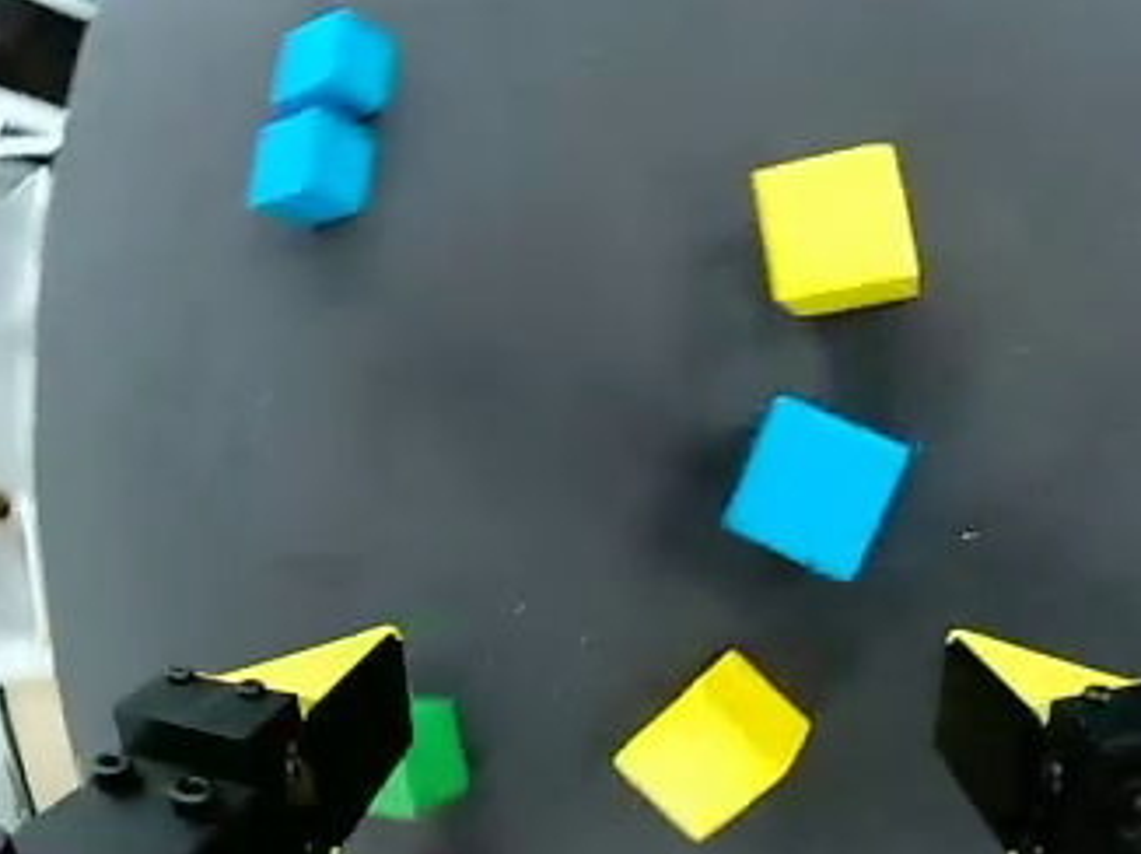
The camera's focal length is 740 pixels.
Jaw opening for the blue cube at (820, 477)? roughly 3.0 cm
